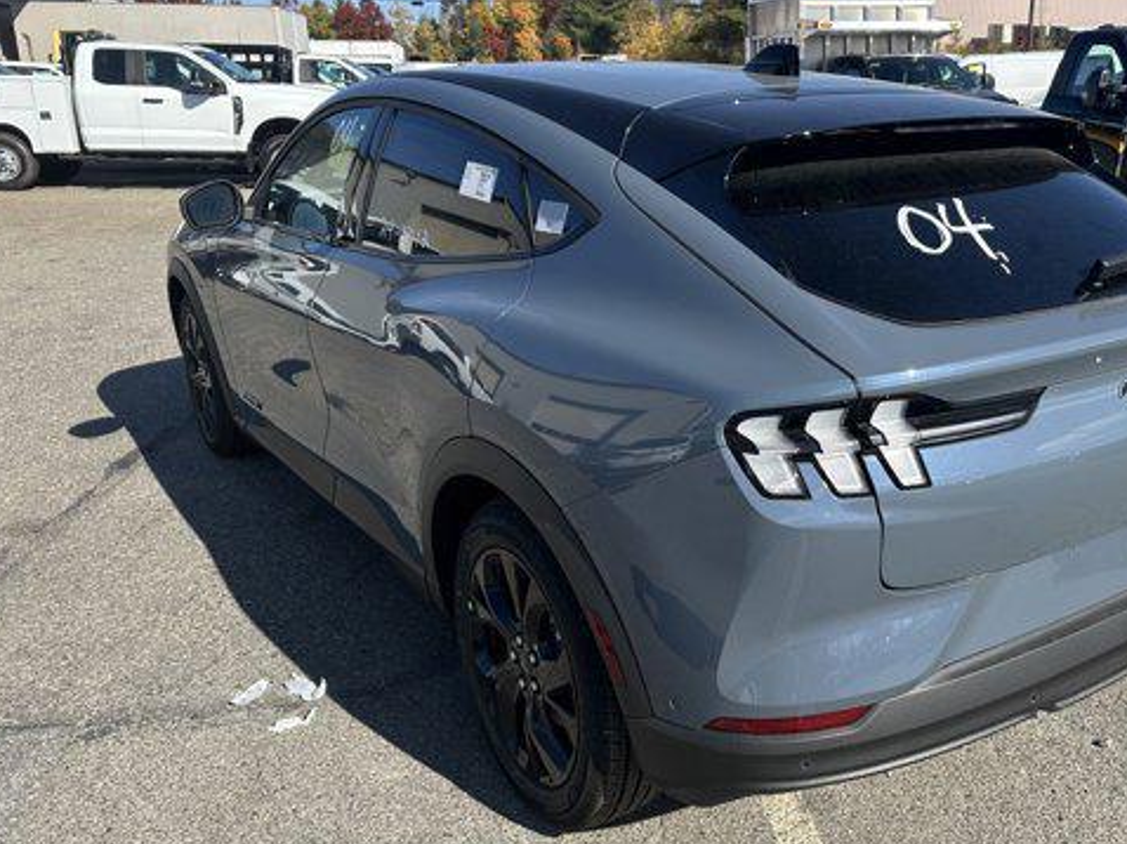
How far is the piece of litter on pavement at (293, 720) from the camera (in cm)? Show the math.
Edge pixels: (268, 728), (317, 715)
Real size ≈ 14.2 cm
Size in pixels = sqrt((317 - 268)^2 + (728 - 715)^2) = 51 px
Focal length ≈ 1140 px
Depth = focal length * real size / size in pixels = 1140 * 14.2 / 51 = 317.4 cm
